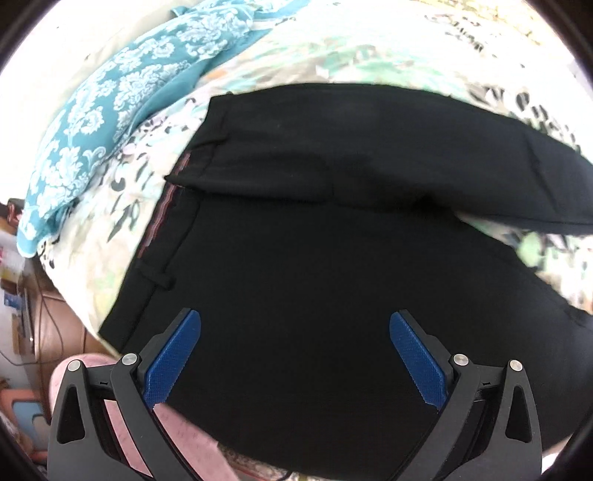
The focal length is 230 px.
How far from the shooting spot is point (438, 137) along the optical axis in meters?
0.174

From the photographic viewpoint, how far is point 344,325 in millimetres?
143

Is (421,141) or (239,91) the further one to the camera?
(239,91)

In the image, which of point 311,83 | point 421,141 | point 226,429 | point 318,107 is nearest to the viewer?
point 226,429

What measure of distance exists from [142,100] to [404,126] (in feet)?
1.412

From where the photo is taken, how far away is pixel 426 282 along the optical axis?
0.138m

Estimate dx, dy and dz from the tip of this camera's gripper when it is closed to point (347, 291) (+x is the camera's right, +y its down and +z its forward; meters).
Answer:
(0.037, -0.004, 0.019)

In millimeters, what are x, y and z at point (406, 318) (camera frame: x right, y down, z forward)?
(52, 34, 92)

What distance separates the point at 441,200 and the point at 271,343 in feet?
0.555

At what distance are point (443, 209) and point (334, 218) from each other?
9.1 cm

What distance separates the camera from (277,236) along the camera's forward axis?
173mm

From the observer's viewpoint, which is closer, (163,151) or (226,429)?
(226,429)

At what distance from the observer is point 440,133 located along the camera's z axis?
17.7cm

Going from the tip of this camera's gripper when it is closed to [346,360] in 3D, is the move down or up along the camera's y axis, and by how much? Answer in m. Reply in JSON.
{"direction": "down", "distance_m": 0.042}

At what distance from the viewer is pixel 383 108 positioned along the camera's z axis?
204 mm

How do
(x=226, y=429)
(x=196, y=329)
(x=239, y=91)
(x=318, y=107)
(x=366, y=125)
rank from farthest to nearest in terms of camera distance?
(x=239, y=91), (x=318, y=107), (x=366, y=125), (x=226, y=429), (x=196, y=329)

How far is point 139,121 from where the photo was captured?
0.312 m

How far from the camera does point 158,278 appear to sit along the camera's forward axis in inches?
7.29

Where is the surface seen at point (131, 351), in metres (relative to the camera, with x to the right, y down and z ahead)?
(-0.157, 0.103, 0.163)

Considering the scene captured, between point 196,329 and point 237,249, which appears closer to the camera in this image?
point 196,329

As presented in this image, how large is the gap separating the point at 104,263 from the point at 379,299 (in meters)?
0.318

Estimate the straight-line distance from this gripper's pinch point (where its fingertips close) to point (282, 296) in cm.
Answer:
2.8

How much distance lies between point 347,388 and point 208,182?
0.203 m

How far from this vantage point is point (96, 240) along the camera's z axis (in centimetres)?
24.5

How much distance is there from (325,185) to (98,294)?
0.980 feet

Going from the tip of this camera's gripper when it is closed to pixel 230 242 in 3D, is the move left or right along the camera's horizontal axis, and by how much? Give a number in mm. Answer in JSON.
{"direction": "left", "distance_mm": 51}

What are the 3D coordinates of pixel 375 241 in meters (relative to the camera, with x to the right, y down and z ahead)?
(0.058, -0.003, 0.155)
